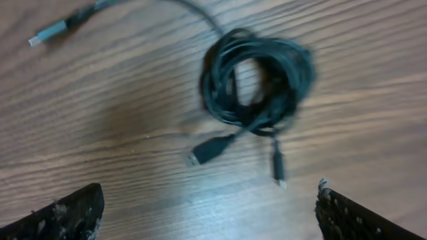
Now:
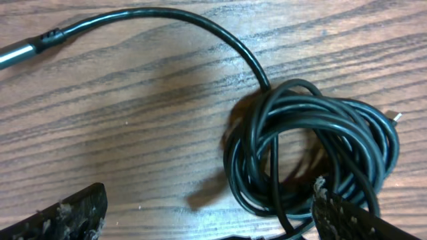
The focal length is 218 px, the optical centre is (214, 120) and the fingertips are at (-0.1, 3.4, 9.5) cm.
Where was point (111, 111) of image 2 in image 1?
[119, 67]
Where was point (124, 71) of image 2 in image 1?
[125, 38]
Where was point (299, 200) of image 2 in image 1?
[258, 114]
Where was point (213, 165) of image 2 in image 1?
[195, 99]
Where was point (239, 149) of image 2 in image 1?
[209, 81]
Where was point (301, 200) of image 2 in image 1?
[259, 114]
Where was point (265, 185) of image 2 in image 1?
[231, 103]
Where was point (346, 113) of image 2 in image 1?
[274, 47]
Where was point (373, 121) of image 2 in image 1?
[294, 51]
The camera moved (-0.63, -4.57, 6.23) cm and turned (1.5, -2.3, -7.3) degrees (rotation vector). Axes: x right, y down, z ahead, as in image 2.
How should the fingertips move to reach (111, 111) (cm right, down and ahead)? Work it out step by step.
In image 1: (119, 67)
Lens distortion: small
Without the rotation = (119, 67) rotated by (-1.5, 2.3, 7.3) degrees = (137, 63)
Disparity in y = 63 − 111 = -48 px
Pixels from centre = 63 − 120 = -57 px
Depth = (focal length × move down − pixels from centre × move ahead) ÷ disparity = (218 × (-4.57) − (-57) × 6.23) ÷ (-48) = (-996.26 − (-355.11)) ÷ (-48) = -641.15 ÷ (-48) = 13.4 cm
Right of the camera = (x − centre x) × depth ÷ focal length = (111 − 214) × 13.4 ÷ 218 = -6.3 cm
Down from the camera = (y − centre y) × depth ÷ focal length = (111 − 120) × 13.4 ÷ 218 = -0.6 cm
Offset = (right, down, depth) − fingertips = (-6.3, -0.6, 13.4) − (-0.1, 3.4, 9.5) = (-6.2, -4.0, 3.9) cm
Between the fingers? no
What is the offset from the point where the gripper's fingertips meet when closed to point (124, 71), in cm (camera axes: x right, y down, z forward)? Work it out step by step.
In image 1: (125, 38)
Lens distortion: small
Without the rotation = (125, 38) rotated by (-1.5, 2.3, 7.3) degrees = (146, 36)
Disparity in y = 36 − 71 = -35 px
Pixels from centre = 36 − 120 = -84 px
Depth = (focal length × move down − pixels from centre × move ahead) ÷ disparity = (218 × (-4.57) − (-84) × 6.23) ÷ (-35) = (-996.26 − (-523.32)) ÷ (-35) = -472.94 ÷ (-35) = 13.5 cm
Right of the camera = (x − centre x) × depth ÷ focal length = (124 − 214) × 13.5 ÷ 218 = -5.6 cm
Down from the camera = (y − centre y) × depth ÷ focal length = (71 − 120) × 13.5 ÷ 218 = -3.0 cm
Offset = (right, down, depth) − fingertips = (-5.6, -3.0, 13.5) − (-0.1, 3.4, 9.5) = (-5.5, -6.4, 4.0) cm
Between the fingers? no
